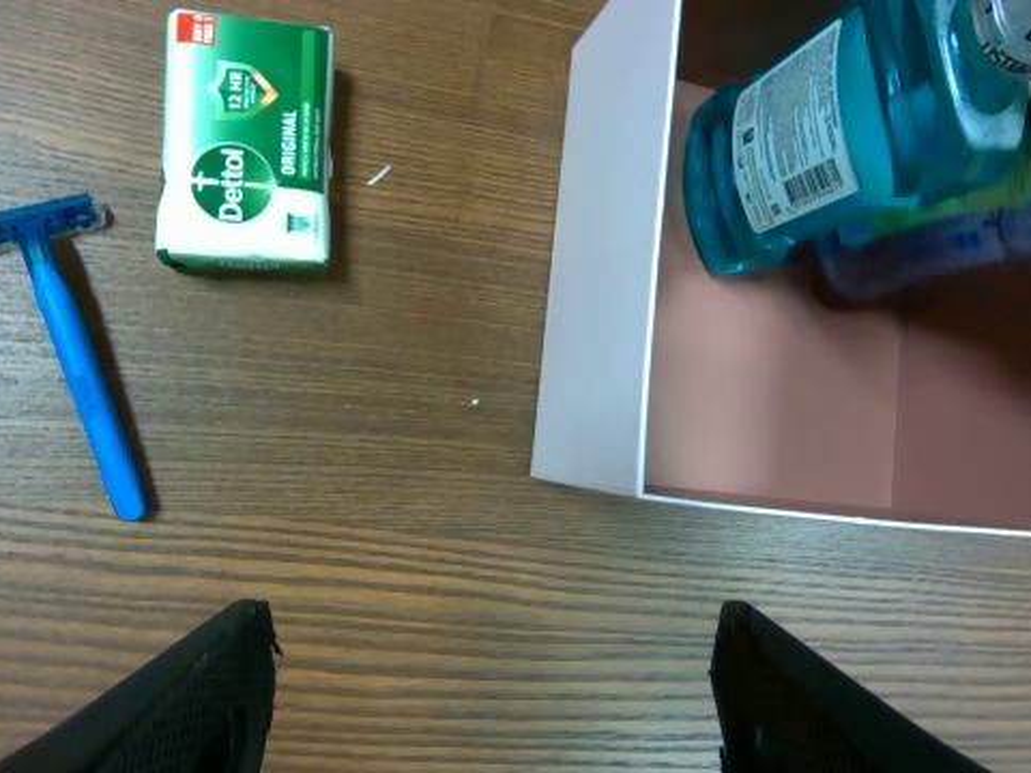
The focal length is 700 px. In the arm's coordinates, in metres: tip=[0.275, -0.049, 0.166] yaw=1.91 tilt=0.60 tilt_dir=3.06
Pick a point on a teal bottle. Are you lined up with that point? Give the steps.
Teal bottle: at (875, 127)
Where the gripper would land if lowered straight down: (365, 512)
Offset right in the image ≈ 0.144 m
Offset up in the image ≈ 0.126 m
Image right, in the arm's axes = (cos(yaw), sin(yaw)) = (cos(1.91), sin(1.91)) = (-0.333, 0.943)
Image up, in the arm's axes = (-sin(yaw), cos(yaw)) = (-0.943, -0.333)
Move = offset right × image right + offset up × image up = 0.144 × (-0.333, 0.943) + 0.126 × (-0.943, -0.333) = (-0.167, 0.094) m
Goal = tip + move = (0.275, -0.049) + (-0.167, 0.094) = (0.108, 0.045) m
Distance to move = √((-0.167)² + 0.094²) = 0.192 m
Lined up (within 0.02 m)? 0.192 ≥ 0.02, so no
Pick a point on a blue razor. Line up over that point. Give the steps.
Blue razor: at (26, 226)
Where the gripper would land if lowered straight down: (365, 512)
Offset right in the image ≈ -0.116 m
Offset up in the image ≈ 0.097 m
Image right, in the arm's axes = (cos(yaw), sin(yaw)) = (cos(1.91), sin(1.91)) = (-0.333, 0.943)
Image up, in the arm's axes = (-sin(yaw), cos(yaw)) = (-0.943, -0.333)
Move = offset right × image right + offset up × image up = -0.116 × (-0.333, 0.943) + 0.097 × (-0.943, -0.333) = (-0.053, -0.142) m
Goal = tip + move = (0.275, -0.049) + (-0.053, -0.142) = (0.222, -0.191) m
Distance to move = √((-0.053)² + (-0.142)²) = 0.152 m
Already lined up (within 0.02 m)? 0.152 ≥ 0.02, so no
